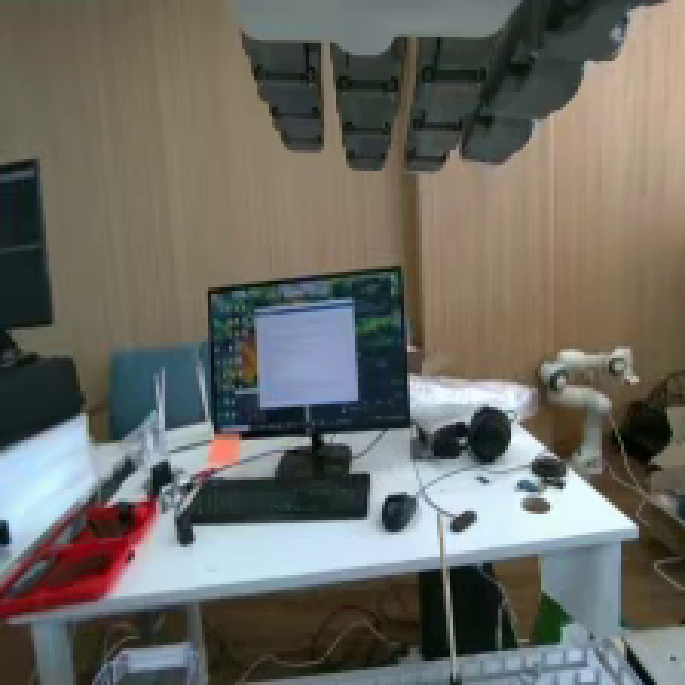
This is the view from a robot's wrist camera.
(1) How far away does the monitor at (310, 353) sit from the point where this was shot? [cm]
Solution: 115.7
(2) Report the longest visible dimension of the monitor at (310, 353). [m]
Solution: 0.553
